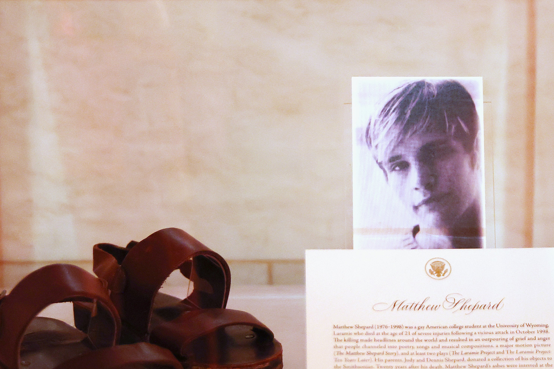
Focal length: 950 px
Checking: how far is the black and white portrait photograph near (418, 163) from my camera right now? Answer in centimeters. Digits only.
84.4
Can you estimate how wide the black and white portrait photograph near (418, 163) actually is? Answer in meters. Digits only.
0.113
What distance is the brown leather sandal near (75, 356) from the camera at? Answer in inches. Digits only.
29.9
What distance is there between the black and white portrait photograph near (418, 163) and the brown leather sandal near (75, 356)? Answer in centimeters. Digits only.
33.6
